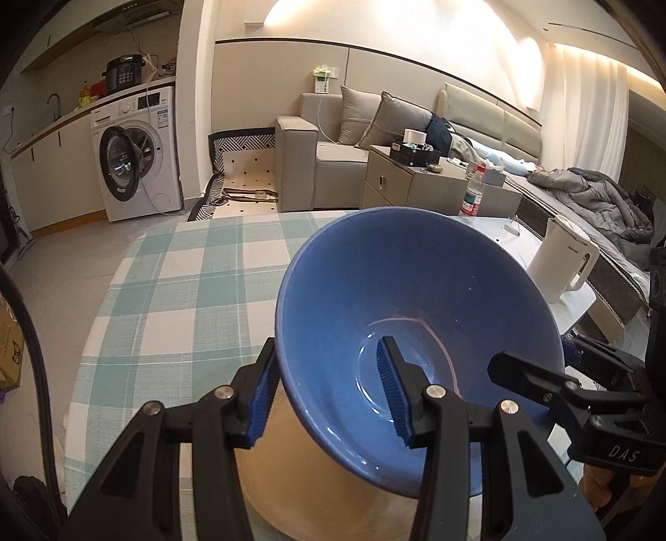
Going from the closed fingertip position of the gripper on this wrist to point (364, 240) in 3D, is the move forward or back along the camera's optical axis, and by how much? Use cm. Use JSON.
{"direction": "forward", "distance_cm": 3.0}

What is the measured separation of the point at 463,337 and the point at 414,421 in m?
0.122

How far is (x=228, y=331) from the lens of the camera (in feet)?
0.958

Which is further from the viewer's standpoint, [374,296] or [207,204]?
[207,204]

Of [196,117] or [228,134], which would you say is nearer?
[196,117]

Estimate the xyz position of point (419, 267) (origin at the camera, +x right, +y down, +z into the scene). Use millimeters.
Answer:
(64, -6, 176)

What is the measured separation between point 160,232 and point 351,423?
523 millimetres

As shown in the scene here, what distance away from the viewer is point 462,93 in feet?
5.524

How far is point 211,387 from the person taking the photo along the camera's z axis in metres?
0.231

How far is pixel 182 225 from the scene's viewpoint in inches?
18.50

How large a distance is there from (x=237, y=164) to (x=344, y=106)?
37.94 inches

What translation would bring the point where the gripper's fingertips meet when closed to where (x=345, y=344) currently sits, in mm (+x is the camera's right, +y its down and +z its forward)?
(9, 7, 20)

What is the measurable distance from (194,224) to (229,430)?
1.679 ft

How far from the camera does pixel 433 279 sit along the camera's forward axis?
0.177 m

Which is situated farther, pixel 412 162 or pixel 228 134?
pixel 228 134

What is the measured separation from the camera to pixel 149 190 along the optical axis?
1.248m

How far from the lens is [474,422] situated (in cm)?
6.3

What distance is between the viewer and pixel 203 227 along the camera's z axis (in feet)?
1.539

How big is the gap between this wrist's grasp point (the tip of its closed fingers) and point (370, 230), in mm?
76

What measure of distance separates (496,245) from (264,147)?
2044 millimetres

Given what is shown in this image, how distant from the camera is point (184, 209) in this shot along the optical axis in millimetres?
1448

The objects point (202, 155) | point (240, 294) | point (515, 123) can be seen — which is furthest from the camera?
point (515, 123)

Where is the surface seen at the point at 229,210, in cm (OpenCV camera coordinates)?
(-63.4, -41.0, 147.9)

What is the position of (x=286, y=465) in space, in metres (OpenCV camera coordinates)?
(-0.039, 0.165, 0.175)

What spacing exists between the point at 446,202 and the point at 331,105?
1.269m

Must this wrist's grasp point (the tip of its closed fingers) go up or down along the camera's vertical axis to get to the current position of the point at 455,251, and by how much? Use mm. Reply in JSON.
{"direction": "up", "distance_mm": 52}

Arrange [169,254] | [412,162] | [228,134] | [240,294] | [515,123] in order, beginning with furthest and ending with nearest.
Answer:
[515,123] → [228,134] → [412,162] → [169,254] → [240,294]
